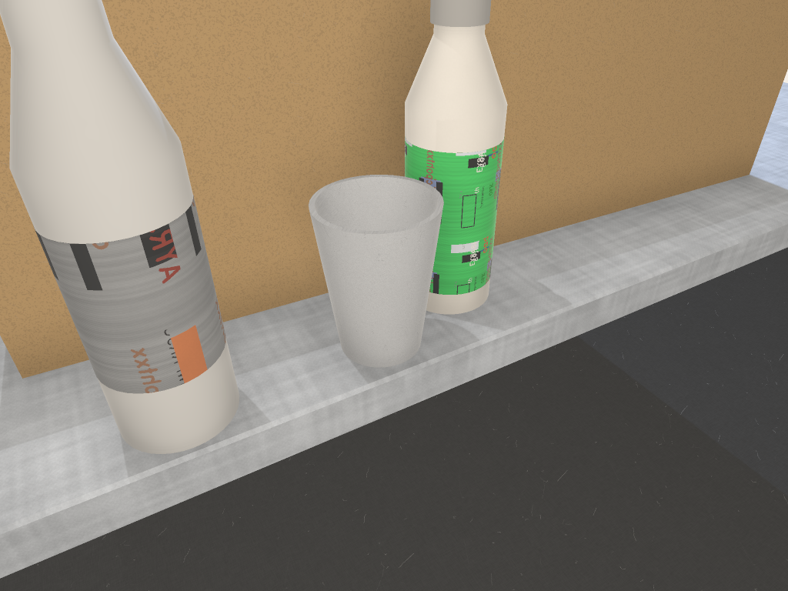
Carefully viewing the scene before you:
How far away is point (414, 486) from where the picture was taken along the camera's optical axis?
119.0 cm

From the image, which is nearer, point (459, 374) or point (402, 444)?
point (459, 374)

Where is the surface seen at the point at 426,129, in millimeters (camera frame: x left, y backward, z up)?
(-17, -299, 87)

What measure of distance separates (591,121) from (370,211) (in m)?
0.193

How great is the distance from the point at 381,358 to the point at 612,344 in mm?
1381

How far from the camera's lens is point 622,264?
407mm

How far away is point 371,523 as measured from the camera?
3.678 feet

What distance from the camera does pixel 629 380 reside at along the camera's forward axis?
1.441 metres

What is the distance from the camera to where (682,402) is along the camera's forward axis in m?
1.375

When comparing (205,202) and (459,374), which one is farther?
(459,374)

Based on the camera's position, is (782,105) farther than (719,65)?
Yes

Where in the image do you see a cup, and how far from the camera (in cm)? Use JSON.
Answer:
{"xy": [378, 262], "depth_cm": 27.2}

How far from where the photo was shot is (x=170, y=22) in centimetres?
26.3

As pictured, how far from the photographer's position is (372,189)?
0.318m

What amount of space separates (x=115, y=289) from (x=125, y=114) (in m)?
0.066

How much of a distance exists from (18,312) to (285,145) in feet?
0.541

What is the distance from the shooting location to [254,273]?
13.77 inches

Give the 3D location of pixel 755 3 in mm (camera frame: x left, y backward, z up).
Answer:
(-267, -424, 216)
